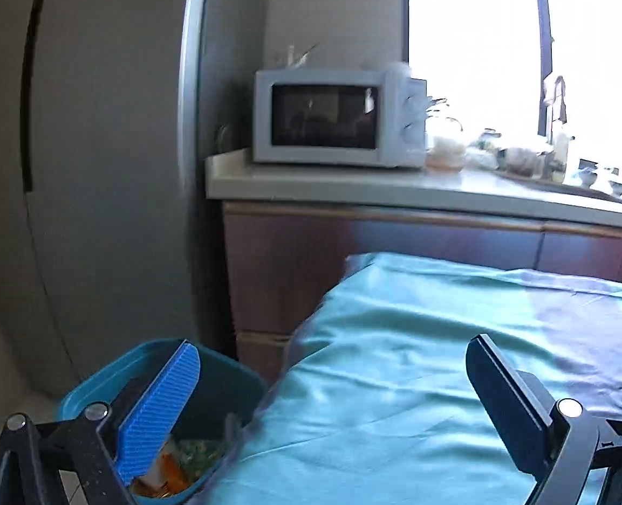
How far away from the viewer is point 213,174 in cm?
65.9

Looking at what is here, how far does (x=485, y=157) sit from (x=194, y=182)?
0.981 metres

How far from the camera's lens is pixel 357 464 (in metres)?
0.176

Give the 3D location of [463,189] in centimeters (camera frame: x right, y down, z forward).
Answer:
(31.8, -13.1, 63.5)

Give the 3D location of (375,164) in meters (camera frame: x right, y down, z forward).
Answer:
(0.160, -0.221, 0.803)

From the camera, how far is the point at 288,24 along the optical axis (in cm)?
100.0

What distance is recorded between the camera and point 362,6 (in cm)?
95.7

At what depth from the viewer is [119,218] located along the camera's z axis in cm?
61.4

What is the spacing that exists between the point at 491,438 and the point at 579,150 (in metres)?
1.464

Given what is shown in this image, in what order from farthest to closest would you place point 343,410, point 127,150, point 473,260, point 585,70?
point 585,70 > point 473,260 > point 127,150 > point 343,410

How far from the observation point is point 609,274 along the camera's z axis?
63.0 centimetres

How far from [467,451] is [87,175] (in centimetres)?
77.9

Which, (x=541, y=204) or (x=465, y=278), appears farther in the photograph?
(x=541, y=204)

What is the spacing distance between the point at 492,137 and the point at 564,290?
92.1 centimetres

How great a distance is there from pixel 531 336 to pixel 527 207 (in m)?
0.444

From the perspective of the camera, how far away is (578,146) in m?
1.015

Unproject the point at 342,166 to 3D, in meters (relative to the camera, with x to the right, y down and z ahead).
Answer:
(0.081, -0.226, 0.847)

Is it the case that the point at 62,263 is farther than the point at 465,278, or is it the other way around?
the point at 62,263

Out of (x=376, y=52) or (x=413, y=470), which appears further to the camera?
(x=376, y=52)

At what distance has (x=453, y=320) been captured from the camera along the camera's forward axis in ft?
1.048

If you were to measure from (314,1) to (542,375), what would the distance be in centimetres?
127.8

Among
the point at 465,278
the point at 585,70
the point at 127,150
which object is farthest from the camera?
the point at 585,70

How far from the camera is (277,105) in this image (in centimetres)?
79.6
